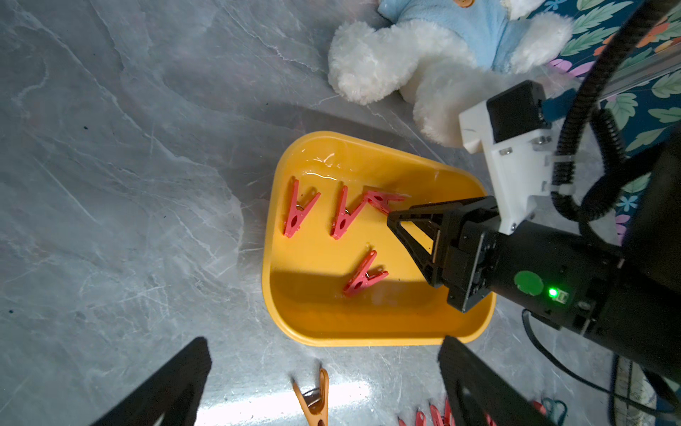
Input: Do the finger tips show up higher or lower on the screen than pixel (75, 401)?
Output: higher
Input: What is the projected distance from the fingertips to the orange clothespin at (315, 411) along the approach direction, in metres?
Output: 0.059 metres
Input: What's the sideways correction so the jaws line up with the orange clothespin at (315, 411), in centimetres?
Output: left 1.3 centimetres
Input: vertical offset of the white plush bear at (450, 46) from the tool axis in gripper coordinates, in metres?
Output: up 0.124 metres
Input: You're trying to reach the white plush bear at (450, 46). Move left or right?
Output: right
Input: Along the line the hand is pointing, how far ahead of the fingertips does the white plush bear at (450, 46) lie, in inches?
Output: 9.7 inches
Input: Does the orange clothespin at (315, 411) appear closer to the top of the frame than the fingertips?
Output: no
